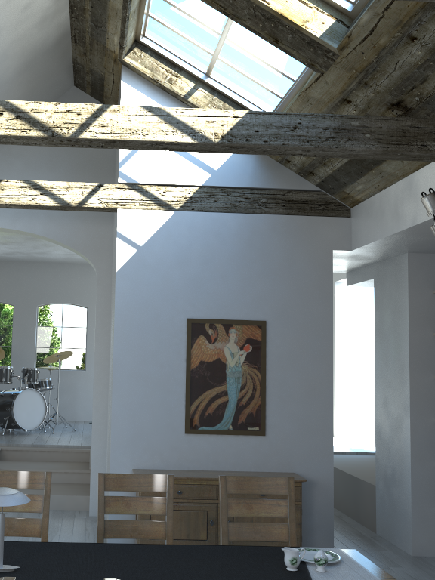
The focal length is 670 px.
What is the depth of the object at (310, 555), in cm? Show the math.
Opposite edges: (299, 554), (340, 556)
True size ≈ 20.6 cm
Size in the image = √((340 − 299)² + (556 − 554)²) = 41 px
Distance from the camera = focal length × true size / size in the image = 670 × 20.6 / 41 = 336.6 cm
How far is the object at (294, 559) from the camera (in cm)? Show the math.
Opposite edges: (293, 547), (293, 571)
True size ≈ 11.2 cm
Size in the image = 571 − 547 = 24 px
Distance from the camera = focal length × true size / size in the image = 670 × 11.2 / 24 = 312.7 cm
